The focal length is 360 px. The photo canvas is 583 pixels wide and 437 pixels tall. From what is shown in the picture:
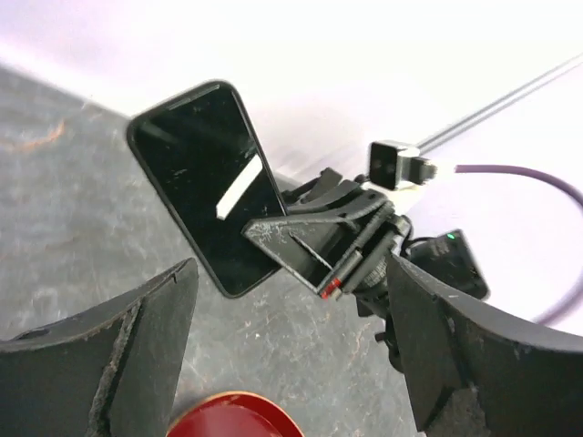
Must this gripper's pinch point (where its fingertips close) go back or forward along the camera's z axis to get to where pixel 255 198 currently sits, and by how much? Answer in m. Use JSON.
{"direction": "forward", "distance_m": 0.107}

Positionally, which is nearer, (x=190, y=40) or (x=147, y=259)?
(x=147, y=259)

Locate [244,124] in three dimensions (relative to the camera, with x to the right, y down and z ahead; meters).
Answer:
(-0.034, -0.062, 0.233)

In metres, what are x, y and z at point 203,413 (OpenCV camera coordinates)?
(-0.107, 0.223, 0.407)

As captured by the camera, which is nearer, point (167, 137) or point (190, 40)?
point (167, 137)

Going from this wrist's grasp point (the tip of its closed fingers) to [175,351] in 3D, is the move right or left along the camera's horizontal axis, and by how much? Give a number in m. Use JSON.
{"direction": "left", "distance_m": 0.039}

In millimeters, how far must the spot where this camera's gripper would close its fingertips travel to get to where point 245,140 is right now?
117

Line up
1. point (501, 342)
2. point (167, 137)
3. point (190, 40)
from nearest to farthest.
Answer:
point (501, 342), point (167, 137), point (190, 40)

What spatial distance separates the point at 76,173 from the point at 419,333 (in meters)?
0.452

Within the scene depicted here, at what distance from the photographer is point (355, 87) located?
70.9 cm

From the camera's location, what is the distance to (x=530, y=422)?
6.2 cm

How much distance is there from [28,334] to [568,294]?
0.955 meters

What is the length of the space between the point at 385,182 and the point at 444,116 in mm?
692

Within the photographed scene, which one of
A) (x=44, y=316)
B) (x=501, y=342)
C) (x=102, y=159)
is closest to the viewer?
(x=501, y=342)

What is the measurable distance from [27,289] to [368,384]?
635 millimetres

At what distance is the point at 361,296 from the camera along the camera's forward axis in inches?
13.46

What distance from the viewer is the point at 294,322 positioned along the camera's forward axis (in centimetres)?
63.6

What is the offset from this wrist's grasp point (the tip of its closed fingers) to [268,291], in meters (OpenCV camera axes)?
(-0.048, 0.106, 0.470)

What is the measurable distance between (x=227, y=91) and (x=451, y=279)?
246 millimetres

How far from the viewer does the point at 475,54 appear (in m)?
0.734

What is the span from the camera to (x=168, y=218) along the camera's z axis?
1.691ft

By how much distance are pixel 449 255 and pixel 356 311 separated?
556mm

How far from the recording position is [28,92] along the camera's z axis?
16.85 inches

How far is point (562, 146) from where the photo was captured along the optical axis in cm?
81.3

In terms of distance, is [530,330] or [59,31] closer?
[530,330]

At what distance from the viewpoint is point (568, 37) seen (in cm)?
78.5

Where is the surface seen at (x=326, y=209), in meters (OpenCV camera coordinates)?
(0.026, -0.009, 0.309)
